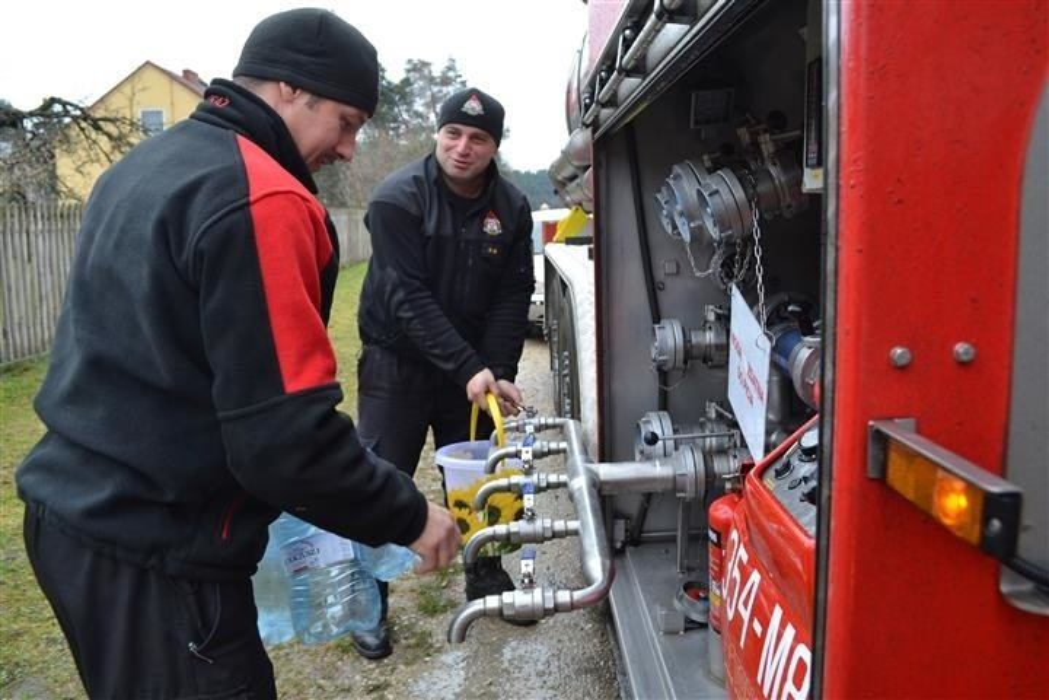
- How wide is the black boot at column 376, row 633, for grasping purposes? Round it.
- 0.1 m.
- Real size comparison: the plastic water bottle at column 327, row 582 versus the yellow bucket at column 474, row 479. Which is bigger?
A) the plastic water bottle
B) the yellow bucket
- B
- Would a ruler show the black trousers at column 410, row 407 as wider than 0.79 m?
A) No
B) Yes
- A
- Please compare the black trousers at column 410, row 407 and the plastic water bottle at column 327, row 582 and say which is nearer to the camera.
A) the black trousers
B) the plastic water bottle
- B
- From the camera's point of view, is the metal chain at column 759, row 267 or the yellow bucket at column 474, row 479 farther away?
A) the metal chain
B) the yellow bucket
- B
